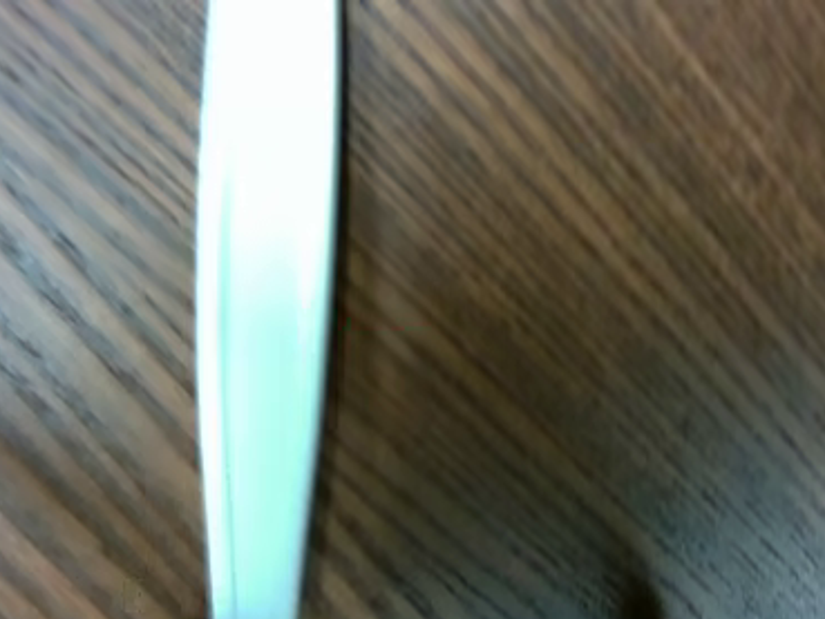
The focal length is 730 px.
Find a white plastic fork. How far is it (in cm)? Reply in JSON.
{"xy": [269, 63], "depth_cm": 6.9}
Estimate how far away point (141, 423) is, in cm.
8.4
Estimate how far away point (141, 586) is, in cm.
9.3
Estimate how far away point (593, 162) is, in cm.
7.3
